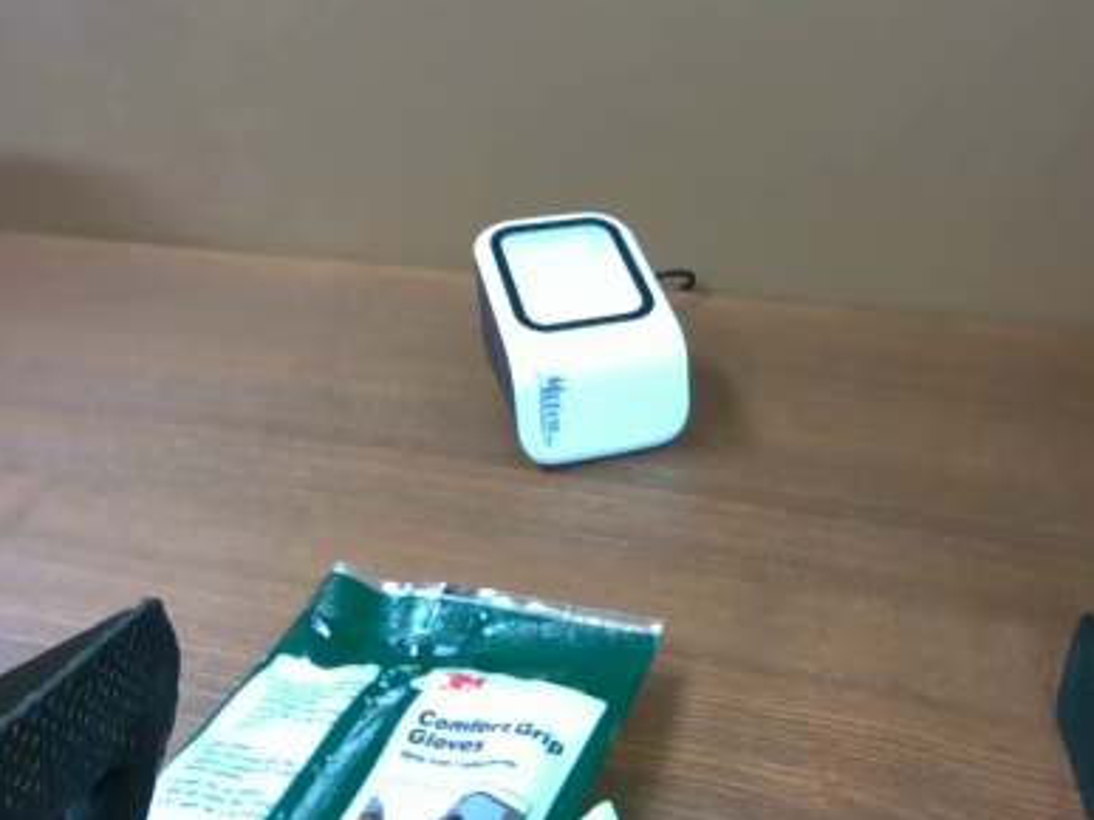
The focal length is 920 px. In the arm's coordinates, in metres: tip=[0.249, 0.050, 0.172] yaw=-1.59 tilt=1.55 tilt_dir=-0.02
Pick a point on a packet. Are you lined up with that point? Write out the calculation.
Packet: pixel (422, 716)
Going straight down, the gripper lands: below the image
Gap right in the image ~ -0.063 m
Gap up in the image ~ 0.135 m
Image right, in the arm's axes = (cos(yaw), sin(yaw)) = (cos(-1.59), sin(-1.59)) = (-0.019, -1.000)
Image up, in the arm's axes = (-sin(yaw), cos(yaw)) = (1.000, -0.019)
Move = gap right * image right + gap up * image up = -0.063 * (-0.019, -1.000) + 0.135 * (1.000, -0.019) = (0.136, 0.060) m
Target = tip + move = (0.249, 0.050) + (0.136, 0.060) = (0.385, 0.110) m
Length of the move = sqrt(0.136**2 + 0.060**2) = 0.149 m
Lined up (within 0.02 m)? 0.149 >= 0.02, so no
